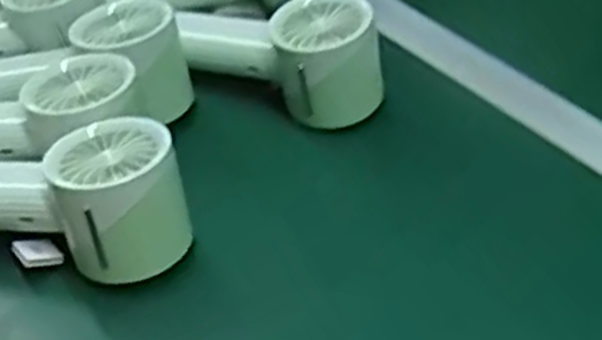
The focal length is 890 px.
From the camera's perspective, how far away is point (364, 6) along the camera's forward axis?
1.740 ft

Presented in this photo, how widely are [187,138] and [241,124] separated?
35mm

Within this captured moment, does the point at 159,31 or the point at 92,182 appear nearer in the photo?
the point at 92,182

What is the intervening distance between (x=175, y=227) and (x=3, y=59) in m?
0.20

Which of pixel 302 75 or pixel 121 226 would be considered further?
pixel 302 75

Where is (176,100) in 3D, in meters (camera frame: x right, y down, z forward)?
(-0.079, -0.044, 0.565)

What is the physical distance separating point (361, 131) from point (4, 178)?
0.21 meters

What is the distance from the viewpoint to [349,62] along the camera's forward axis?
1.731 feet

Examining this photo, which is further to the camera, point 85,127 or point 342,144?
point 342,144

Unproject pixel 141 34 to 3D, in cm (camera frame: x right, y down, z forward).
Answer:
(-9.5, -8.1, 53.5)

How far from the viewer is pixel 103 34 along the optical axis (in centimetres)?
54.2

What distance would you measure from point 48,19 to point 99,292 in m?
0.19

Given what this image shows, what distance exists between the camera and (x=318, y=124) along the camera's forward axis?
54.9cm

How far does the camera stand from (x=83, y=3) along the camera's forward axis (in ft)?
1.82

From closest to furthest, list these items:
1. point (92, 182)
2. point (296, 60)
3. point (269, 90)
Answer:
point (92, 182) < point (296, 60) < point (269, 90)

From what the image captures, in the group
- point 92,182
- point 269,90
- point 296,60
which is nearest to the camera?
point 92,182

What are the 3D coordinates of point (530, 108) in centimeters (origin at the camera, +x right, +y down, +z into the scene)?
(14.2, -3.8, 54.6)

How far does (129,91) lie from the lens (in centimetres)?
48.1

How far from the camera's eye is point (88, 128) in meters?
0.46

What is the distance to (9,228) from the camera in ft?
1.54

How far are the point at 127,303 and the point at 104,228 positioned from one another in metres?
0.06

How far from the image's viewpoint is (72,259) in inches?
17.93
